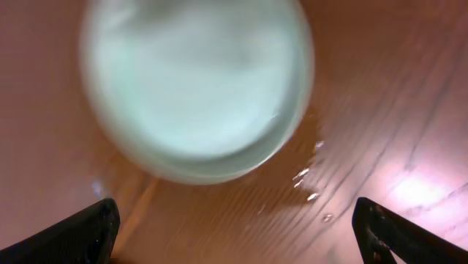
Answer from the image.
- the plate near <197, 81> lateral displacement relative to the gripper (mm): 33 left
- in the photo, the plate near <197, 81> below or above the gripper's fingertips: above
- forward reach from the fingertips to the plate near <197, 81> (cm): 15.3
